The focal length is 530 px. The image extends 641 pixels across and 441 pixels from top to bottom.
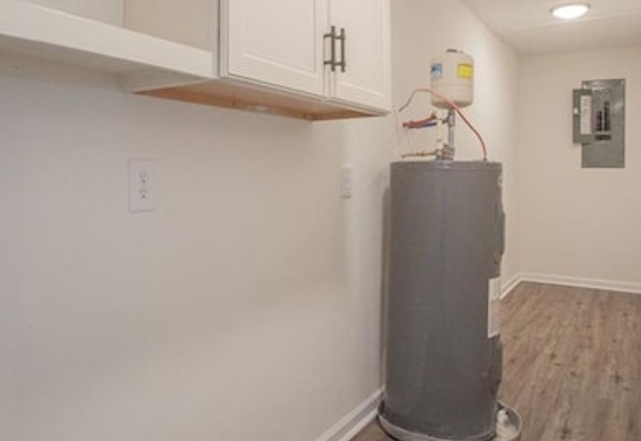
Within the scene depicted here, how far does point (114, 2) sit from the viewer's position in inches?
52.6

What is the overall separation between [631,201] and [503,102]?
5.08 feet

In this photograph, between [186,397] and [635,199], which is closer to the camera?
[186,397]

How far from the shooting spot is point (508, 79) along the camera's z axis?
5035 mm

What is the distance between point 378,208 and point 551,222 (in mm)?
3499

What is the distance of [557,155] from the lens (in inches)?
211

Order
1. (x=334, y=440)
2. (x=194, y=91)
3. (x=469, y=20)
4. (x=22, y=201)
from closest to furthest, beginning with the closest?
1. (x=22, y=201)
2. (x=194, y=91)
3. (x=334, y=440)
4. (x=469, y=20)

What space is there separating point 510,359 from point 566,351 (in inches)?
16.9

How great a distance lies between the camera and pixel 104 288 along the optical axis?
1.31 meters

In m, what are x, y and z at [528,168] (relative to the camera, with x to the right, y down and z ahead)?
(2.16, -0.55, 5.50)

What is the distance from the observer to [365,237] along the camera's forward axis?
253cm

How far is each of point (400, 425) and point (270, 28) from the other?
183 centimetres

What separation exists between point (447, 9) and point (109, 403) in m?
3.08

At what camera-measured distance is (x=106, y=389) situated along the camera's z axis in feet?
4.42

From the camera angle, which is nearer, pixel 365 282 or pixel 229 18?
pixel 229 18

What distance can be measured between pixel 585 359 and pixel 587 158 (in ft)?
8.55

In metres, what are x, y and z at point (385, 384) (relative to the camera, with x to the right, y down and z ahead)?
(0.30, 0.75, 2.54)

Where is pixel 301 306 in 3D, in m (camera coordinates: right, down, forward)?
(-0.07, 0.33, 2.07)

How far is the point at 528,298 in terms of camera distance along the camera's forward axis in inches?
190

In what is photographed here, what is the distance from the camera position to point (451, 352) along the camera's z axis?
2258 millimetres

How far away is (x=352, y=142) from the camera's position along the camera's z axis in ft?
7.77

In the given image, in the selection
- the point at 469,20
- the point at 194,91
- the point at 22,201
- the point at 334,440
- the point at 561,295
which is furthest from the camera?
the point at 561,295

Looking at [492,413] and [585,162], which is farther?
[585,162]
